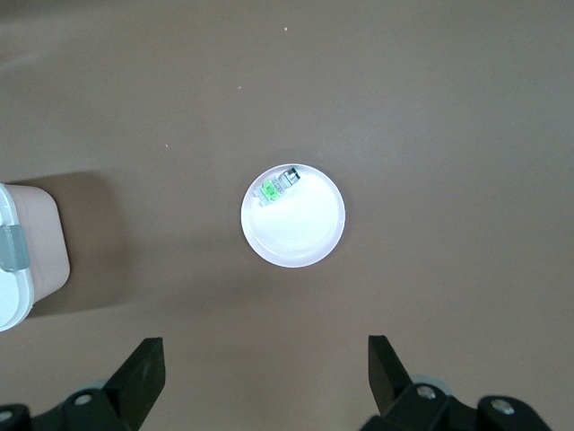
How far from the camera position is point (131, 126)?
623 mm

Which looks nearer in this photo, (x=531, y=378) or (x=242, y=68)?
(x=242, y=68)

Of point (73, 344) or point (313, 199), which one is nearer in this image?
point (313, 199)

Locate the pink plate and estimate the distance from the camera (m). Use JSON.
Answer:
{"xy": [293, 216], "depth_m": 0.630}

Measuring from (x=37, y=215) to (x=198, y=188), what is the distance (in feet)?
0.860

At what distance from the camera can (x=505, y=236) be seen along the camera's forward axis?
627mm

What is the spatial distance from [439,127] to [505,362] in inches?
18.05

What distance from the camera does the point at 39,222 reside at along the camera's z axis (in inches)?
22.24

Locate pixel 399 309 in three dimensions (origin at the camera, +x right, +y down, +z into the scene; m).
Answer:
(0.206, 0.172, 0.644)

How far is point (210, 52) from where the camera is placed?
1.993 ft

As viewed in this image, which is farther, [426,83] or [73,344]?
[73,344]

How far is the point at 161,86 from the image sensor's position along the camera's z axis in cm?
61.5

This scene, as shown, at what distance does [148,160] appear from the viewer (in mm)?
628

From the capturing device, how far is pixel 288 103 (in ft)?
2.011

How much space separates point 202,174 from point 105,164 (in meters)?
0.180

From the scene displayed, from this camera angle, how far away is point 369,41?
600 millimetres

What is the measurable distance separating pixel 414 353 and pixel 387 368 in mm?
605

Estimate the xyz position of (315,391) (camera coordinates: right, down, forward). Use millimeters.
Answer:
(50, 336, 664)
